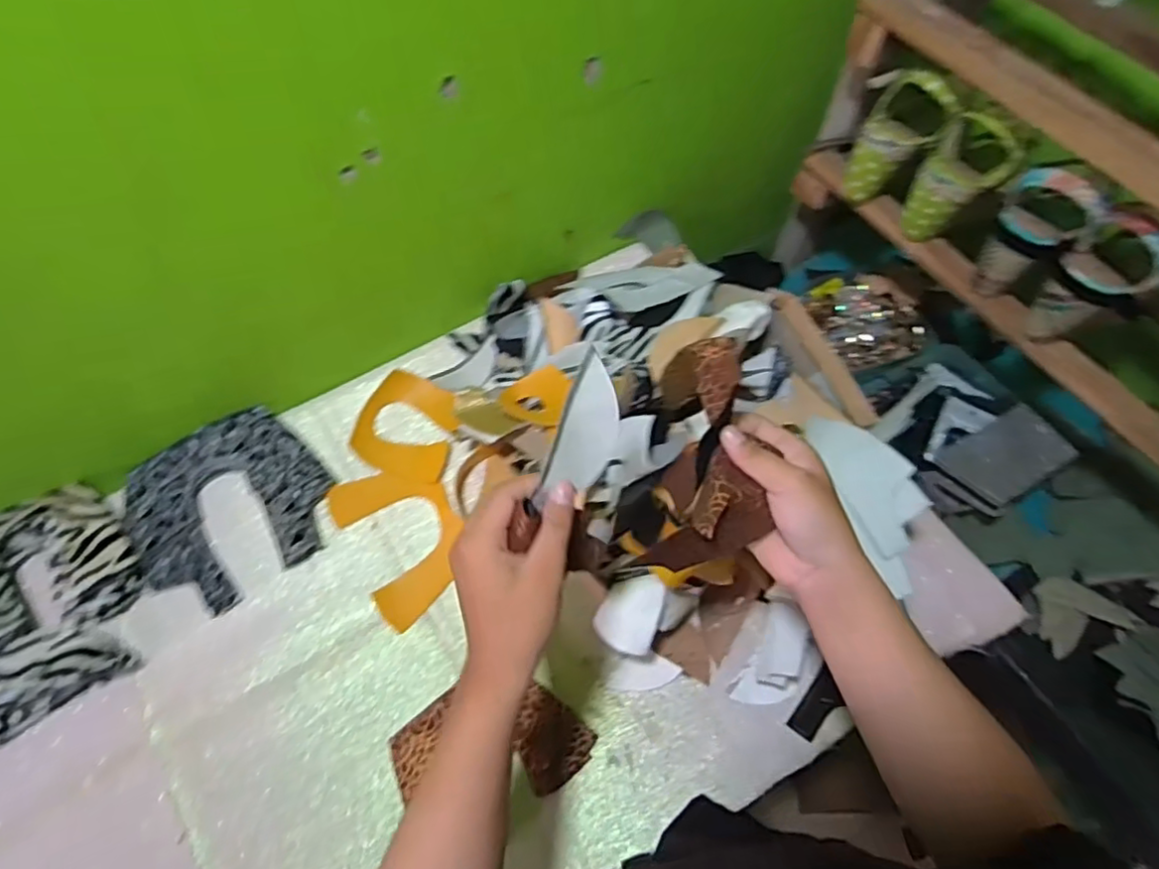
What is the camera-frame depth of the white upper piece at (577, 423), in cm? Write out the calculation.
Opposite edges: (598, 353), (539, 511)
True size across the view ≈ 10.2 cm
Size in the image = √((598 - 539)² + (511 - 353)²) = 169 px
Focal length ≈ 650 px
Distance = focal length × true size / size in the image = 650 × 10.2 / 169 = 39.2 cm
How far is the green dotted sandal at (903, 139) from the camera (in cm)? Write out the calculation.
Opposite edges: (843, 195), (954, 92)
True size across the view ≈ 16.8 cm
Size in the image = √((954 - 843)² + (195 - 92)²) = 151 px
Distance = focal length × true size / size in the image = 650 × 16.8 / 151 = 72.3 cm
